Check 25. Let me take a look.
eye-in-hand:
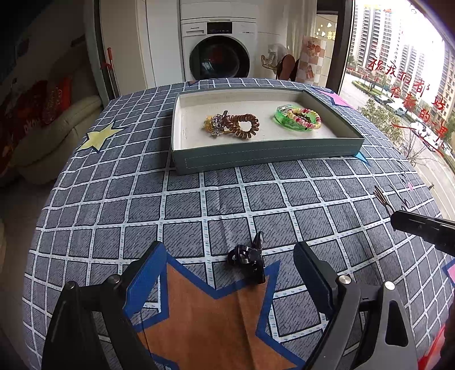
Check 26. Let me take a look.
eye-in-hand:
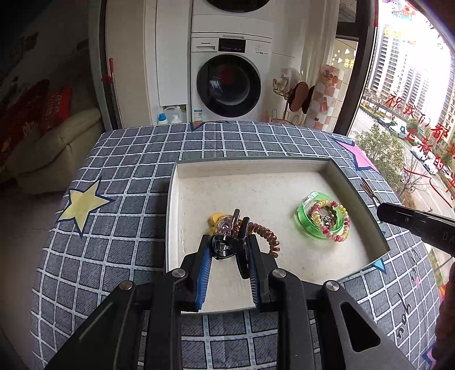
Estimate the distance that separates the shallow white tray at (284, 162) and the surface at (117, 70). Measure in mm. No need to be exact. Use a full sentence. Going straight from the shallow white tray at (284, 162) to the surface at (117, 70) covers 1071 mm.
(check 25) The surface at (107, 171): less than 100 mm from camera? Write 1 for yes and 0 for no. 0
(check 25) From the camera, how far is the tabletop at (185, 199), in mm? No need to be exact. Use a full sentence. The tabletop at (185, 199) has a depth from the camera of 181 mm.
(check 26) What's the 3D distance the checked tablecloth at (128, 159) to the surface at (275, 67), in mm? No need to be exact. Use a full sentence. The distance separating the checked tablecloth at (128, 159) and the surface at (275, 67) is roughly 1327 mm.
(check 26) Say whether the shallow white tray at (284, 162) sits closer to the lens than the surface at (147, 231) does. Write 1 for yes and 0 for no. 0
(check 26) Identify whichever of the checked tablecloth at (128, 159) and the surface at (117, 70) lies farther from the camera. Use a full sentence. Seen from the camera, of the checked tablecloth at (128, 159) and the surface at (117, 70) the further one is the surface at (117, 70).
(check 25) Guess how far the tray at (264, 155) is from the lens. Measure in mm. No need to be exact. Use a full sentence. The image puts the tray at (264, 155) at a depth of 204 mm.
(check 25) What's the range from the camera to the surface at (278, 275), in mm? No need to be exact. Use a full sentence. The distance from the camera to the surface at (278, 275) is 131 mm.
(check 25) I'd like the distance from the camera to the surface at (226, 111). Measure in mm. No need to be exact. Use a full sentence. The camera is separated from the surface at (226, 111) by 266 mm.
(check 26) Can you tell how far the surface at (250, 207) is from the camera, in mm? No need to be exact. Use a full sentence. The surface at (250, 207) appears at a camera distance of 246 mm.
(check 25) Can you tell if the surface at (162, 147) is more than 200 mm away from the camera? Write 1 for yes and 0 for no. 1
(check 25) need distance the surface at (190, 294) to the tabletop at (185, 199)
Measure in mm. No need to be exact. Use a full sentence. The distance of the surface at (190, 294) from the tabletop at (185, 199) is about 96 mm.
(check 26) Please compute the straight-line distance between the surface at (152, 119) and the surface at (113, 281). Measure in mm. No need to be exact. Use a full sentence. The surface at (113, 281) lies at a distance from the surface at (152, 119) of about 1126 mm.
